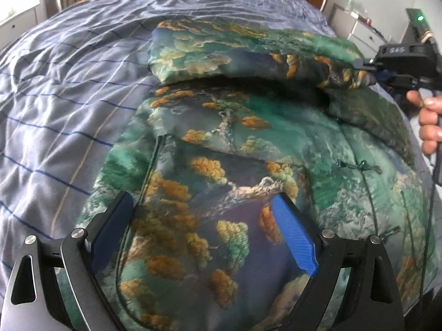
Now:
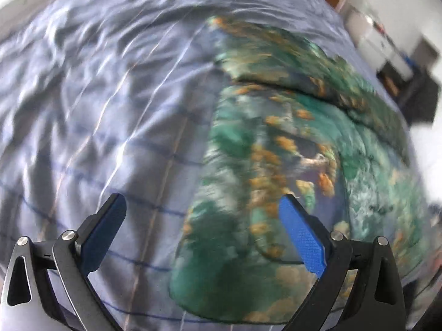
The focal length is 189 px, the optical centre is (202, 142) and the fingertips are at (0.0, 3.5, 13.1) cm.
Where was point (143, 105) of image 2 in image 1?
[56, 133]
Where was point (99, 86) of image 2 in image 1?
[32, 115]
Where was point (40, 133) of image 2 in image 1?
out of view
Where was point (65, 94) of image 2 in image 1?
[9, 124]
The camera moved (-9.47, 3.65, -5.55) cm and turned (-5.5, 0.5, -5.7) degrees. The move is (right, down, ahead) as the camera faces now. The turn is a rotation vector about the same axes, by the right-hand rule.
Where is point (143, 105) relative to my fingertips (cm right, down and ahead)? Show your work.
Same point in image 1: (56, 133)
Lens distortion: too large to triangulate
Depth by eye ≈ 18.5 cm
Right of the camera ≈ -6.0 cm
Down from the camera ≈ -3.8 cm
Offset = (right, down, depth) - fingertips = (-6.0, -3.8, 18.5) - (0.0, 3.5, 13.1) = (-6.0, -7.3, 5.4) cm
Would the fingertips close on that exact spot? no
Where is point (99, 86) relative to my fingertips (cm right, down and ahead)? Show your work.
Same point in image 1: (32, 115)
Lens distortion: too large to triangulate
Depth by eye ≈ 19.4 cm
Right of the camera ≈ -12.3 cm
Down from the camera ≈ -6.7 cm
Offset = (right, down, depth) - fingertips = (-12.3, -6.7, 19.4) - (0.0, 3.5, 13.1) = (-12.3, -10.2, 6.3) cm
Would the fingertips close on that exact spot? no
